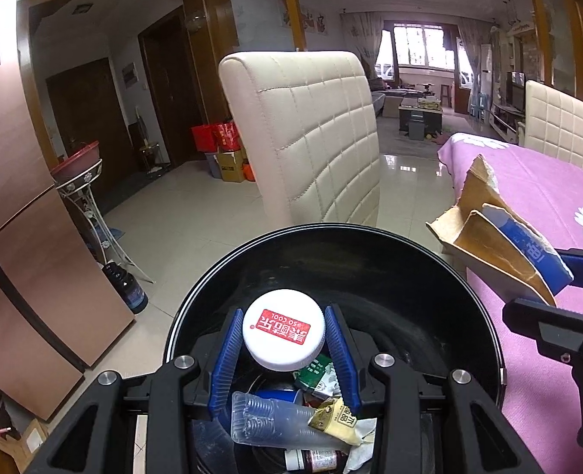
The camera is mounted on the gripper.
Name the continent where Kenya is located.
Kenya is located in Africa.
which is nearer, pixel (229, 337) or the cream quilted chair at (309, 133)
Pixel (229, 337)
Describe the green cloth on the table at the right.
The cloth on that table is pink, not green.
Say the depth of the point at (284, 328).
11.4 centimetres
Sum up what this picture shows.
A gripper holds a round white item with a red label above a black bin of discarded packaging, in a tiled room with padded chairs and a cloth-covered table.
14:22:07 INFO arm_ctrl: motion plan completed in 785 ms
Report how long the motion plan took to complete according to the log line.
The motion plan took 785 ms to complete.
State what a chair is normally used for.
A chair is normally used for sitting on.
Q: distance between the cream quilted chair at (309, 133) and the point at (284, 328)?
27.7 centimetres
